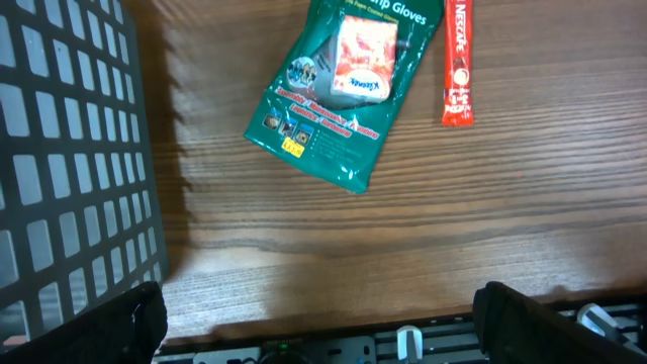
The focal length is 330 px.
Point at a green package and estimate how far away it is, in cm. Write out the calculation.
Pixel: (336, 92)
Edge pixels: (291, 50), (403, 99)
Size in pixels = sqrt((403 - 291)^2 + (99 - 50)^2) = 122 px
Actual size: about 12.4 cm
Depth = focal length * actual size / size in pixels = 330 * 12.4 / 122 = 33.5 cm
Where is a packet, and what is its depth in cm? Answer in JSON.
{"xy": [457, 114], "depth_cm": 34.4}
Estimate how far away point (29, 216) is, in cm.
16.9
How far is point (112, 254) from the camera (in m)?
0.24
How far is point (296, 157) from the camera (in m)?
0.34
